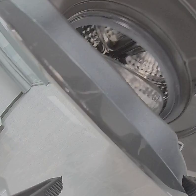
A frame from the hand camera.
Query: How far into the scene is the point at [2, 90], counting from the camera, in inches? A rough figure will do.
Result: 98
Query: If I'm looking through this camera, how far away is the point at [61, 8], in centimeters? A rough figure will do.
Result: 21
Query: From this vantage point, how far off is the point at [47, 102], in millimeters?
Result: 1833
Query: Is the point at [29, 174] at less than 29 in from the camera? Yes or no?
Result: No
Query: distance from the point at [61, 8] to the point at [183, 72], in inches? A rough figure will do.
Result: 9
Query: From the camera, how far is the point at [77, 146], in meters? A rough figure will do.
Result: 0.89
